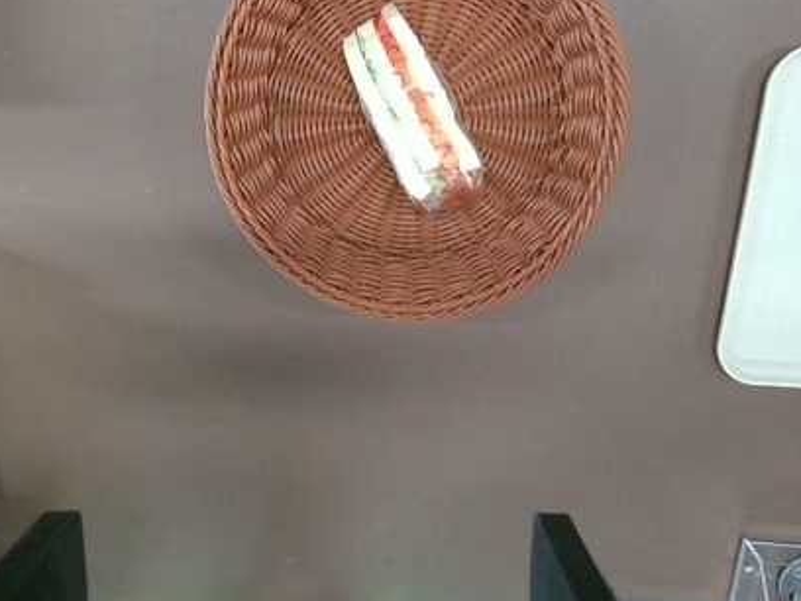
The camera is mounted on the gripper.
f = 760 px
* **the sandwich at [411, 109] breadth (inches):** 2.0
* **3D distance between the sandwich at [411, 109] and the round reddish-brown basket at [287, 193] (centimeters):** 14.0
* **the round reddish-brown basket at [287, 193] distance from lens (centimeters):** 58.6
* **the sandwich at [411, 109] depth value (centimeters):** 48.7
